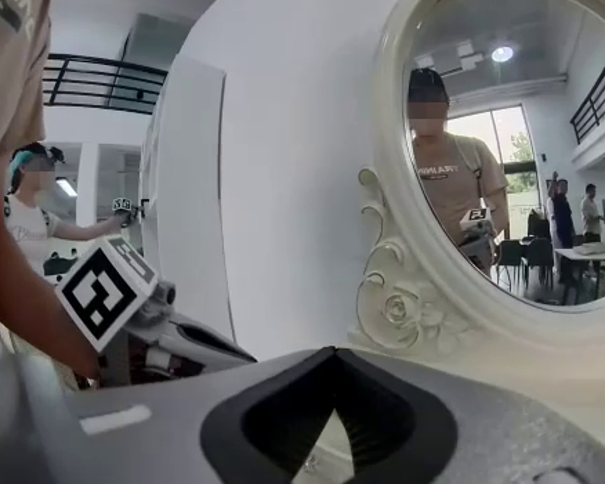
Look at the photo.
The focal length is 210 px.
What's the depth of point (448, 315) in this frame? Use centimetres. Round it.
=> 24 centimetres.
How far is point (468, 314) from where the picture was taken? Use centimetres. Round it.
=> 21 centimetres.
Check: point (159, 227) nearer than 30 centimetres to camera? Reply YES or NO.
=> NO.
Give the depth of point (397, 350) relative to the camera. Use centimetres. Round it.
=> 30 centimetres.
